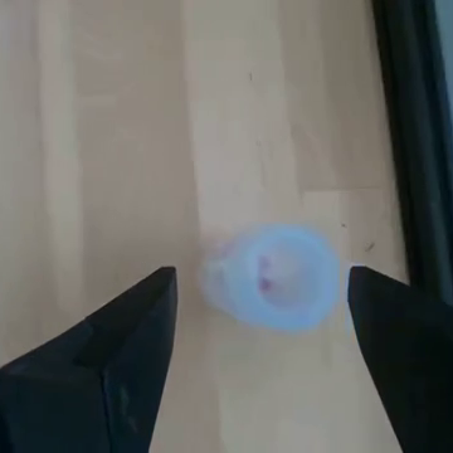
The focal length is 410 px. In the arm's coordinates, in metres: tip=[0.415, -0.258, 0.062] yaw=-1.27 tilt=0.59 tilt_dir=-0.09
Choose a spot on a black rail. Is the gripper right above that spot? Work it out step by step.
Black rail: pixel (413, 165)
Going straight down, the gripper lands at: (214, 295)
Gap right in the picture ≈ 0.095 m
Gap up in the picture ≈ 0.062 m
Picture right, in the arm's axes = (cos(yaw), sin(yaw)) = (cos(-1.27), sin(-1.27)) = (0.296, -0.955)
Picture up, in the arm's axes = (-sin(yaw), cos(yaw)) = (0.955, 0.296)
Move = gap right × picture right + gap up × picture up = 0.095 × (0.296, -0.955) + 0.062 × (0.955, 0.296) = (0.087, -0.072) m
New position = tip + move = (0.415, -0.258) + (0.087, -0.072) = (0.502, -0.330) m
Length of the move = √(0.087² + (-0.072)²) = 0.113 m
Lined up (within 0.02 m)? 0.113 ≥ 0.02, so no
